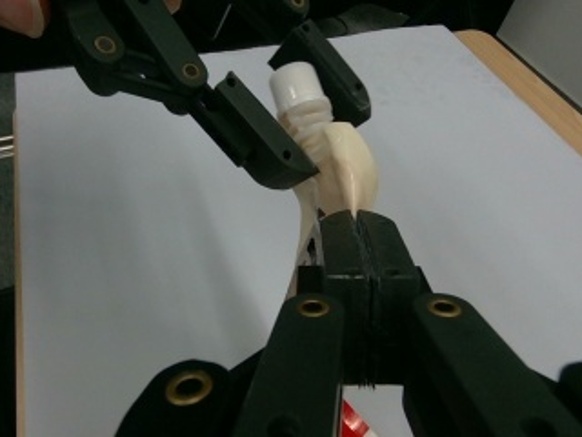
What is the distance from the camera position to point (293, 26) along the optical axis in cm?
14.7

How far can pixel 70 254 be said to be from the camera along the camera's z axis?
0.956ft

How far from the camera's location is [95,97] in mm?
392

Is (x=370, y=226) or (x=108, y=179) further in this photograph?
(x=108, y=179)

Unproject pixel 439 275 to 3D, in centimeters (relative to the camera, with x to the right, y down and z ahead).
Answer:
(11.3, 4.4, 29.3)

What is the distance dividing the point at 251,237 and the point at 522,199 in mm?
244

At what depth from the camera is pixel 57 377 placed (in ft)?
0.796

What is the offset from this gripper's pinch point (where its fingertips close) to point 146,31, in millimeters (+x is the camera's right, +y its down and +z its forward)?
(-57, -59, 2)

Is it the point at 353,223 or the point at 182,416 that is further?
the point at 353,223

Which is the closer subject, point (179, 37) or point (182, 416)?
point (182, 416)

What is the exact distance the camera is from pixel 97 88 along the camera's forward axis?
0.116m

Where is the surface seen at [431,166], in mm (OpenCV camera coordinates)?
(132, -49, 361)

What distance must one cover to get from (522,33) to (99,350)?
5.473 feet

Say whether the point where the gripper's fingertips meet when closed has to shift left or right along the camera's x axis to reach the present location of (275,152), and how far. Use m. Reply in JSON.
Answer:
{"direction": "left", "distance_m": 0.021}

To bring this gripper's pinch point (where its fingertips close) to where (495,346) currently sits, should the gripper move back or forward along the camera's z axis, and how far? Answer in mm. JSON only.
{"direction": "back", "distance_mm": 53}

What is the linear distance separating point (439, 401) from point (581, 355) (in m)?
0.275

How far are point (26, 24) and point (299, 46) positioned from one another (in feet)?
0.268

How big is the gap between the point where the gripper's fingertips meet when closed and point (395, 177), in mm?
255

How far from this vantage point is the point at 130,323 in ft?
0.866

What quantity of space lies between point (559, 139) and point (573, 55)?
3.893 feet

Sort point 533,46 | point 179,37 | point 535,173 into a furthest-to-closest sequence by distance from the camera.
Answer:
point 533,46
point 535,173
point 179,37

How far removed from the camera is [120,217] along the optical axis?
31.2 centimetres

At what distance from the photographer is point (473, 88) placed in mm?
436

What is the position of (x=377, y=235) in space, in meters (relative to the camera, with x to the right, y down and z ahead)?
(0.020, 0.004, 0.090)

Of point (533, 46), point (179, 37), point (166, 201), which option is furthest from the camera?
point (533, 46)

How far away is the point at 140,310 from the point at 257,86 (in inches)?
10.07

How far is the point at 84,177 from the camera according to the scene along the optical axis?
333 millimetres
